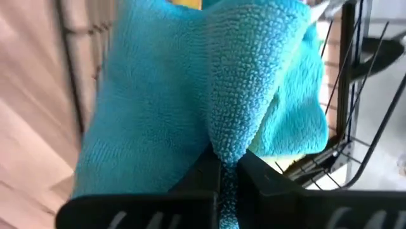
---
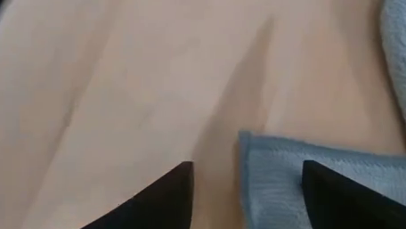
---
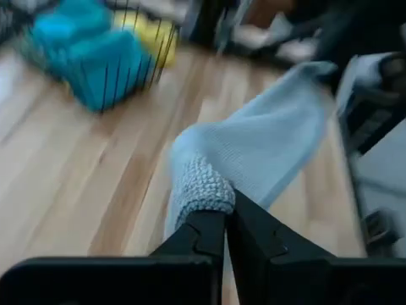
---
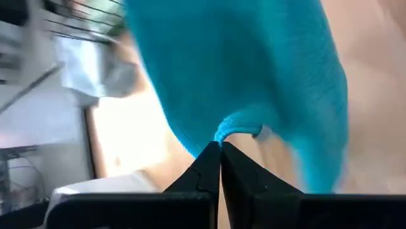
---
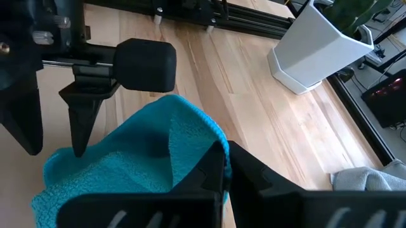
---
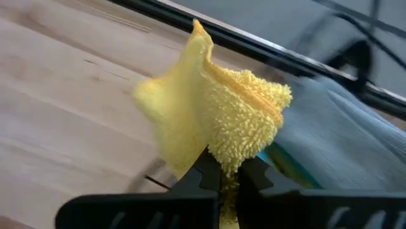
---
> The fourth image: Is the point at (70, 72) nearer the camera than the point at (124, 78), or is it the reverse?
It looks like the point at (124, 78) is nearer.
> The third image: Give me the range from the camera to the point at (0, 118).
Depth: 17.2 inches.
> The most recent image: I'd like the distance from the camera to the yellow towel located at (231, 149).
About 3.2 inches from the camera.
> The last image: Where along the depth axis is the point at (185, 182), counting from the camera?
I'd say 2.5 inches.
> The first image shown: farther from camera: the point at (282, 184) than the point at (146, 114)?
No.
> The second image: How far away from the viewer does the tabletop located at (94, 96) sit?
Approximately 5.1 inches.
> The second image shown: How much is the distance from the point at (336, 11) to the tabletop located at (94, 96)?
Estimated: 4.9 inches.
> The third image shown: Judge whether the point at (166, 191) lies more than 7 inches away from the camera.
Yes.
